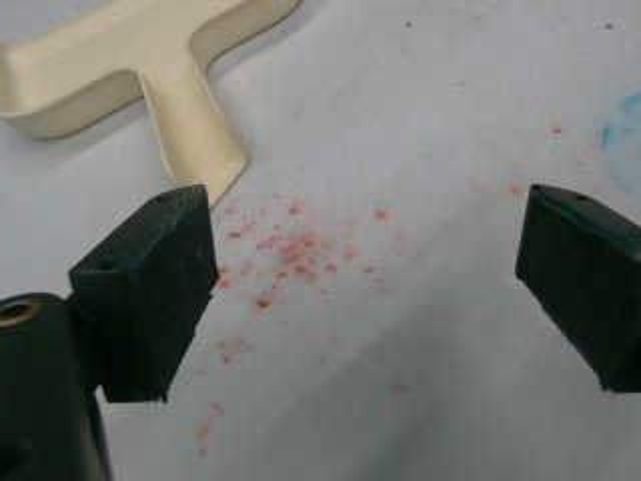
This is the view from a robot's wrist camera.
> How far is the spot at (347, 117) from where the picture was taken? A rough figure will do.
7 in
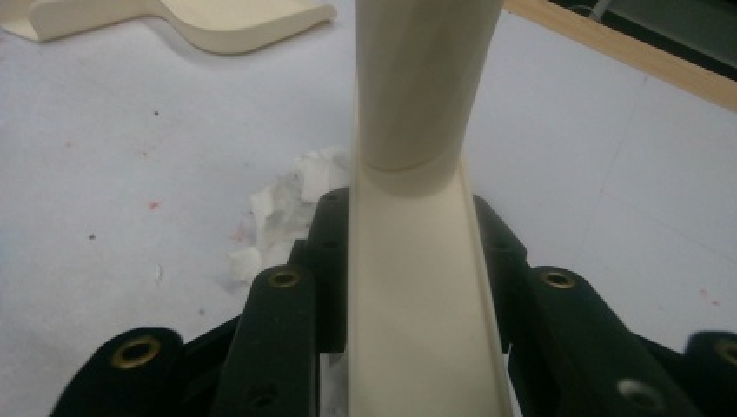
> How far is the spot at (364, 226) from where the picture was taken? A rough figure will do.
3 in
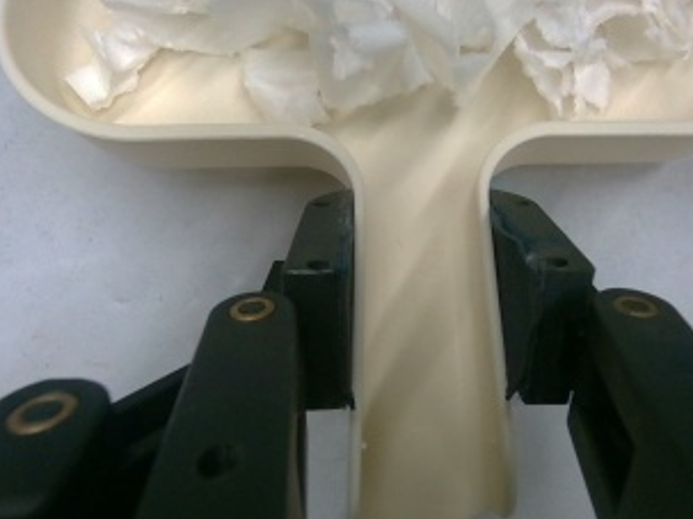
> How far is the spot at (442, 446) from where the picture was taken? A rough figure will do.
4 in
